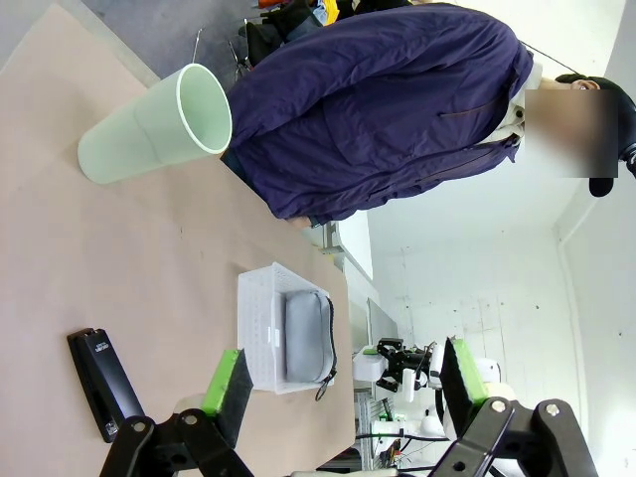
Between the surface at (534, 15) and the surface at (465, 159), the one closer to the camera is the surface at (465, 159).
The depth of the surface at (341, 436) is 0.959 m.
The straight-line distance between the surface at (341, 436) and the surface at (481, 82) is 0.974 m.
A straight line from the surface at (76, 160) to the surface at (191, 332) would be 0.272 m long.
